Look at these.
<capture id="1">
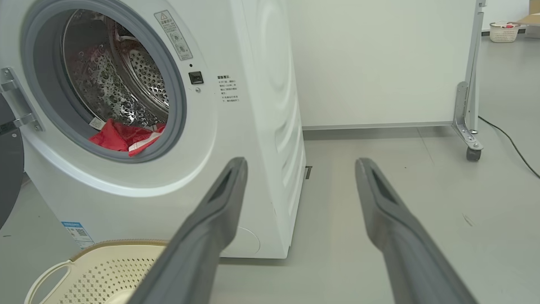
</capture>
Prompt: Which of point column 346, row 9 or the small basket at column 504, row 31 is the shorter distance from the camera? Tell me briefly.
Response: Should be point column 346, row 9.

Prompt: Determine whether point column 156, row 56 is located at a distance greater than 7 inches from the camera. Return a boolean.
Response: true

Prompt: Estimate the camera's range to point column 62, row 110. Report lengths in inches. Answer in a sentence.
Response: I'd estimate 22.3 inches.

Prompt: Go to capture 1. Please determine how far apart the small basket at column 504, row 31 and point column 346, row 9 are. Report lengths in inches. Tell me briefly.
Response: About 89.1 inches.

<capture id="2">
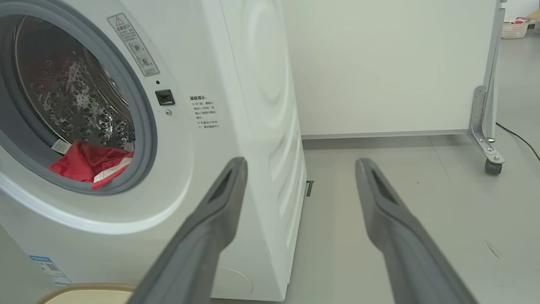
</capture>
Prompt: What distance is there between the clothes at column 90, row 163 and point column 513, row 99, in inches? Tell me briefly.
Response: 62.1 inches or so.

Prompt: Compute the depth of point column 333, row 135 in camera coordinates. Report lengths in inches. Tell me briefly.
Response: Around 39.5 inches.

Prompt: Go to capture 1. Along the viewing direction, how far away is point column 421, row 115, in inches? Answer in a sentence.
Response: It's roughly 39.2 inches from the lens.

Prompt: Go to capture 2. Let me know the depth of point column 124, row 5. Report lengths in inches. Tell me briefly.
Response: Depth: 12.1 inches.

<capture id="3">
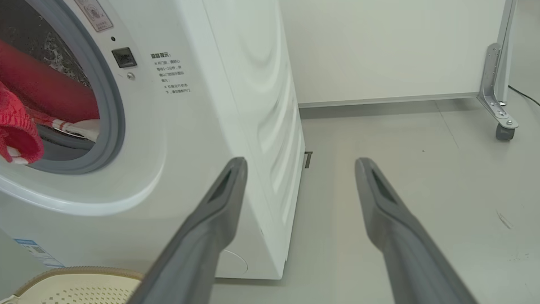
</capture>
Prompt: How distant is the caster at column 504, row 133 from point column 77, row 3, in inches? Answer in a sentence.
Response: My estimate is 36.9 inches.

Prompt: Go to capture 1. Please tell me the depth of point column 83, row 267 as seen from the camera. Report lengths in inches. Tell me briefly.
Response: About 23.9 inches.

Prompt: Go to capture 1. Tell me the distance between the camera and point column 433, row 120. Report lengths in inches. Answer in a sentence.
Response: Point column 433, row 120 sits about 39.1 inches away.

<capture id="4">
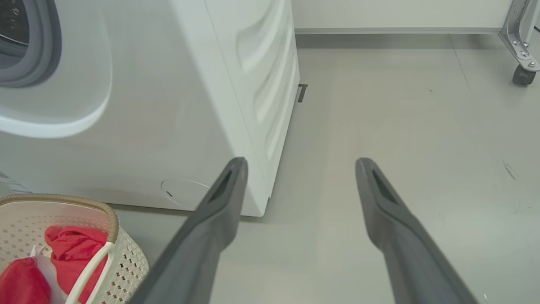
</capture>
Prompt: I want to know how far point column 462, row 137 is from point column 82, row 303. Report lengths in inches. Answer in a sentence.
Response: I get 27.6 inches.

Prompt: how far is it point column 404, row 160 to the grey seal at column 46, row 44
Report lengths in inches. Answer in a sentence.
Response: They're about 22.8 inches apart.

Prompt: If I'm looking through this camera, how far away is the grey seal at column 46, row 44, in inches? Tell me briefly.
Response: Looks like 11.5 inches.

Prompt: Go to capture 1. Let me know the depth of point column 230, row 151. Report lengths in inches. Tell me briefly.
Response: Close to 19.7 inches.

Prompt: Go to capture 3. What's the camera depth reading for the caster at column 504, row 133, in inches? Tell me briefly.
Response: Roughly 27.6 inches from the viewpoint.

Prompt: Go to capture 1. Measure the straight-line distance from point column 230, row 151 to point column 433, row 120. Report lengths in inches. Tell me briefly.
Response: approx 33.6 inches

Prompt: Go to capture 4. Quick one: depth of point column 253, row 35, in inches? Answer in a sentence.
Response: Point column 253, row 35 sits about 14.8 inches away.

